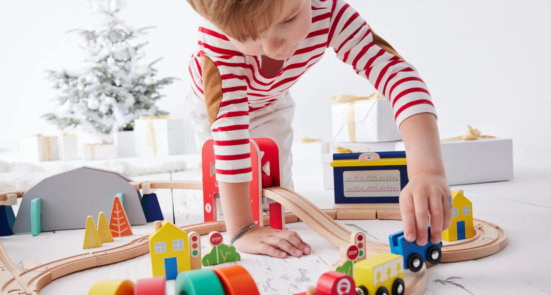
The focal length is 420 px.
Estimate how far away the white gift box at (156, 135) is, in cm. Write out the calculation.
Edge pixels: (135, 137), (184, 137)
Actual size ≈ 32.8 cm
Size in the image = 184 − 135 = 49 px
Depth = focal length × actual size ÷ size in the image = 420 × 32.8 ÷ 49 = 281.1 cm
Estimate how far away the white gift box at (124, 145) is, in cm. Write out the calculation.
Edge pixels: (124, 131), (124, 157)
Actual size ≈ 17.9 cm
Size in the image = 157 − 131 = 26 px
Depth = focal length × actual size ÷ size in the image = 420 × 17.9 ÷ 26 = 289.2 cm
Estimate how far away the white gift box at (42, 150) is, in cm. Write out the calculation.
Edge pixels: (20, 148), (58, 148)
Actual size ≈ 25.5 cm
Size in the image = 58 − 20 = 38 px
Depth = focal length × actual size ÷ size in the image = 420 × 25.5 ÷ 38 = 281.8 cm
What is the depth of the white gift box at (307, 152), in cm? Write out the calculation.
Edge pixels: (292, 153), (327, 152)
Actual size ≈ 18.7 cm
Size in the image = √((327 − 292)² + (153 − 152)²) = 35 px
Depth = focal length × actual size ÷ size in the image = 420 × 18.7 ÷ 35 = 224.4 cm
